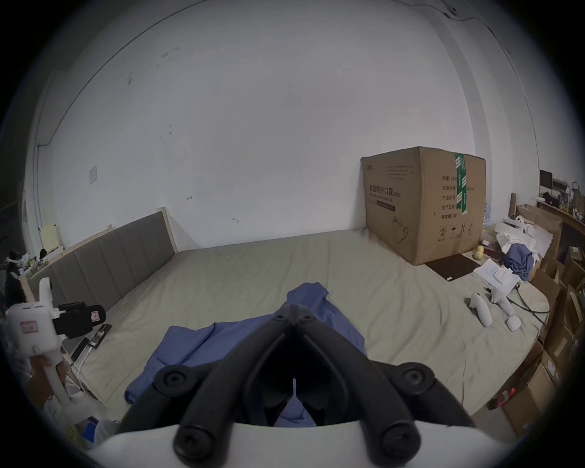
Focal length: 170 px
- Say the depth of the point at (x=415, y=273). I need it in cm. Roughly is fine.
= 57
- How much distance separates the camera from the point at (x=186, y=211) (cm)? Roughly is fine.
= 116
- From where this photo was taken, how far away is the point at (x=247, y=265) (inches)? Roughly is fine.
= 34
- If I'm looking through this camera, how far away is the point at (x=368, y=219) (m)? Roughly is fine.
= 1.13
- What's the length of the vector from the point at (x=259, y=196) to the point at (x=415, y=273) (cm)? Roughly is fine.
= 100
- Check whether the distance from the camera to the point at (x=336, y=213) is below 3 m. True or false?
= true
